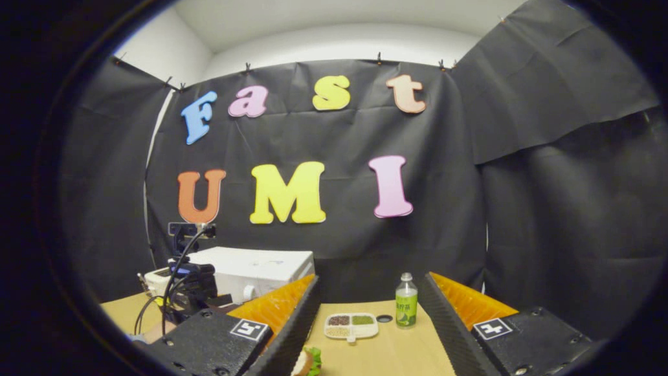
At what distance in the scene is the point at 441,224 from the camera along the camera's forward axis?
2.667 feet

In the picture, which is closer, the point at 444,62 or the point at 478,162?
the point at 478,162

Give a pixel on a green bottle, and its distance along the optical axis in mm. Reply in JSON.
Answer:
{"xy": [406, 301], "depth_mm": 452}

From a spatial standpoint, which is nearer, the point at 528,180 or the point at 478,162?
the point at 528,180

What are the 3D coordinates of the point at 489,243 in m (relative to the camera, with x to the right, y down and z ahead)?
(0.689, 0.280, 0.709)

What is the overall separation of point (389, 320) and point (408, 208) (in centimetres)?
51.7

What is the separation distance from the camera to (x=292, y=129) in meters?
0.982

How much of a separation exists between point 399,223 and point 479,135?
616 mm

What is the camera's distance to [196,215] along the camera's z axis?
89.0 centimetres

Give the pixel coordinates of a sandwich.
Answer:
(307,367)

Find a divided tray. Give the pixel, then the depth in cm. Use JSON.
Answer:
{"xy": [351, 325], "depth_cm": 50.1}

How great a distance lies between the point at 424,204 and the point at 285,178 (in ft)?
2.097

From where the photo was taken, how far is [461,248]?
76.2 centimetres

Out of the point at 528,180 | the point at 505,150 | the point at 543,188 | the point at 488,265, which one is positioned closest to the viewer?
the point at 543,188

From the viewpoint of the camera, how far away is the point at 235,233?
885 millimetres

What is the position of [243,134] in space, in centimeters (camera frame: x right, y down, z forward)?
(-48.4, -31.5, 99.3)

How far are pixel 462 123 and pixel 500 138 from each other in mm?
280

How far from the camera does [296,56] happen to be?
112.1 centimetres

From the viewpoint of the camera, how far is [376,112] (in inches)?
37.43

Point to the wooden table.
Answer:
[388,373]

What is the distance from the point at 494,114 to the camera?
650mm
